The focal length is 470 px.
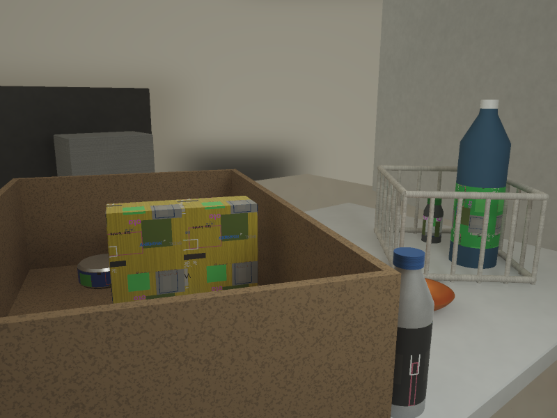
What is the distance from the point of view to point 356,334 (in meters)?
0.40

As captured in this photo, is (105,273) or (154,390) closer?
(154,390)

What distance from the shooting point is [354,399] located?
0.42m

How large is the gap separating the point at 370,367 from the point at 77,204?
651 millimetres

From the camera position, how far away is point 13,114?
1843 millimetres

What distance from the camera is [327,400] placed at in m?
0.41

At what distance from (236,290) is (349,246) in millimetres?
151

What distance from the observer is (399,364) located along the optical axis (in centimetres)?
46.4

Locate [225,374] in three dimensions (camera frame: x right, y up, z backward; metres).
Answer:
(-0.041, -0.129, -0.370)

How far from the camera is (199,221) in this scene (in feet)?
2.08

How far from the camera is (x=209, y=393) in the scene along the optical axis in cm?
37.0

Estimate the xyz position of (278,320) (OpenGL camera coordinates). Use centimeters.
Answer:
(0.0, -8.8, -37.4)

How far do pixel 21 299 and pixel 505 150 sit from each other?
2.787 feet

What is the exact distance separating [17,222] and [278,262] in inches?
17.79

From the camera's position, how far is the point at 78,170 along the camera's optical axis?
5.594 feet

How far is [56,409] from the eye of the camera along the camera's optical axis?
0.33 metres

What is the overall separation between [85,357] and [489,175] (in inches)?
29.57

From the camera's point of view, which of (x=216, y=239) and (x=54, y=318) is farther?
(x=216, y=239)

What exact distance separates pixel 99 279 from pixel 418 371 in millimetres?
529

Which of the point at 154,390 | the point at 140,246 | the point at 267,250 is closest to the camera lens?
the point at 154,390

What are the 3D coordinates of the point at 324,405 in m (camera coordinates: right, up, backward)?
(0.039, -0.169, -0.408)

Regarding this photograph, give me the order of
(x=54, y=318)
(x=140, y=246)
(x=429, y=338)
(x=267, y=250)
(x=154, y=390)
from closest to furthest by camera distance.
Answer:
(x=54, y=318) → (x=154, y=390) → (x=429, y=338) → (x=140, y=246) → (x=267, y=250)

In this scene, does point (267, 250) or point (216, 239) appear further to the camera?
point (267, 250)
